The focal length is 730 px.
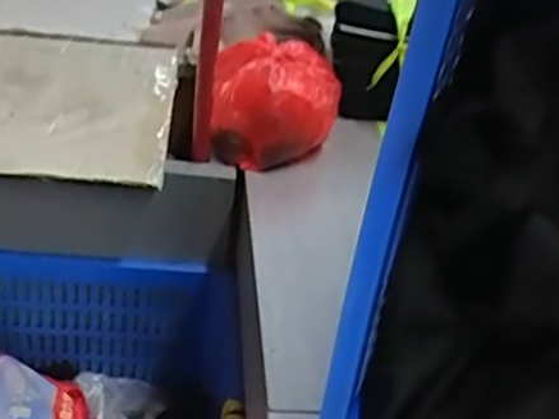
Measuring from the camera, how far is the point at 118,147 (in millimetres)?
921

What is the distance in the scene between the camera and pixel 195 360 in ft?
3.168

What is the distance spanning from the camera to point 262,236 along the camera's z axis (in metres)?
0.844

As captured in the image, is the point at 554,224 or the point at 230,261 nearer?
the point at 554,224

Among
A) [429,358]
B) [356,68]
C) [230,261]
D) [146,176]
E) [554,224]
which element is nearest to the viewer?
[554,224]

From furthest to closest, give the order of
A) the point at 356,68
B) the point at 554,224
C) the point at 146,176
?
the point at 356,68
the point at 146,176
the point at 554,224

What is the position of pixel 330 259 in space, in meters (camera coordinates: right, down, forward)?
(0.054, 0.054, 0.781)

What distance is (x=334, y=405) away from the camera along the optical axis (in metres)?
0.492

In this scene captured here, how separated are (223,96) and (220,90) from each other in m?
0.015

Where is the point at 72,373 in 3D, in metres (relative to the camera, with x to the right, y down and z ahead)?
(-0.288, 0.229, 1.006)

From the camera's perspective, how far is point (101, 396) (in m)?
0.989

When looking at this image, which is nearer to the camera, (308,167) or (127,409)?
(308,167)

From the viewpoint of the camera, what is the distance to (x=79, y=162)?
859 millimetres

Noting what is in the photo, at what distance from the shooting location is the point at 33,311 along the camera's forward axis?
0.954 meters

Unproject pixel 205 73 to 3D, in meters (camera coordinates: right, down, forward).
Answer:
(-0.087, -0.159, 0.853)

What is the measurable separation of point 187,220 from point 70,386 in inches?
11.13

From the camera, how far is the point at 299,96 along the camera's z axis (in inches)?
34.84

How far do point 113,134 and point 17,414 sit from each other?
1.222 feet

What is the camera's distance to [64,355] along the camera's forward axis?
3.274 ft

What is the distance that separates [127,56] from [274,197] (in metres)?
0.394

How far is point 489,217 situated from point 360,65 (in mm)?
627

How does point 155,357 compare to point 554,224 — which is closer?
point 554,224

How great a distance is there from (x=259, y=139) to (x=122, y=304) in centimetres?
28.5
